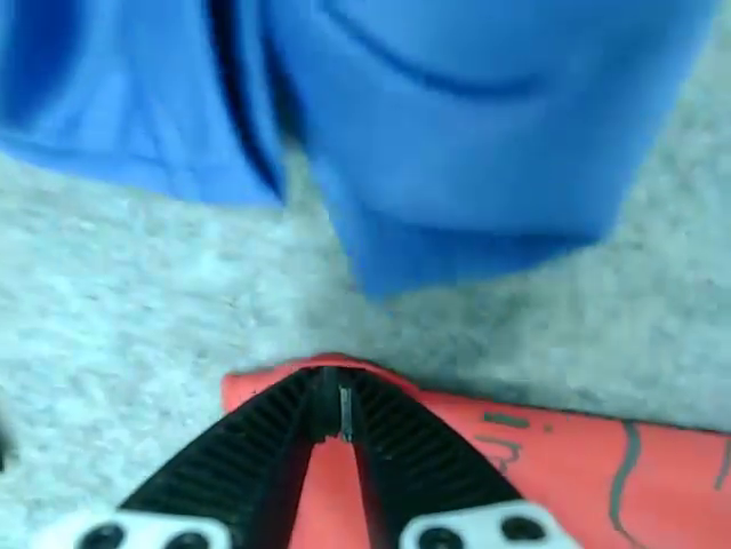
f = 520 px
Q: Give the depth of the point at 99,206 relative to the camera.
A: About 3.8 in from the camera.
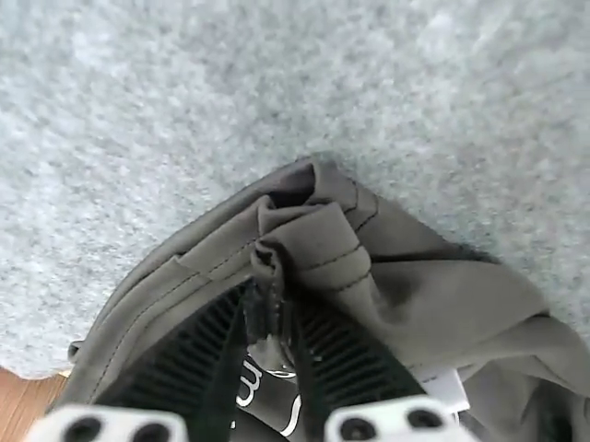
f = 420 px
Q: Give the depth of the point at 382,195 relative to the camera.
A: About 4.5 in from the camera.
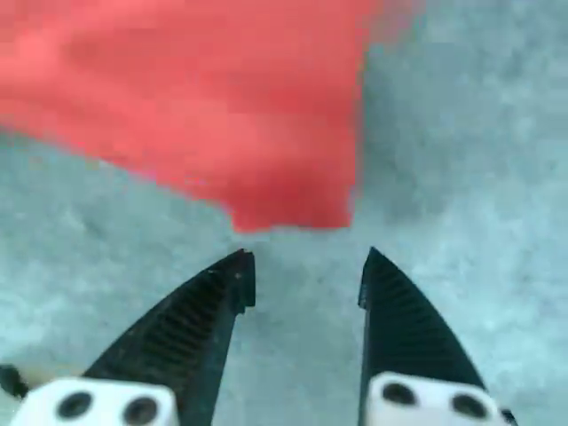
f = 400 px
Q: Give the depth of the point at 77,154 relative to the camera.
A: About 4.3 in from the camera.
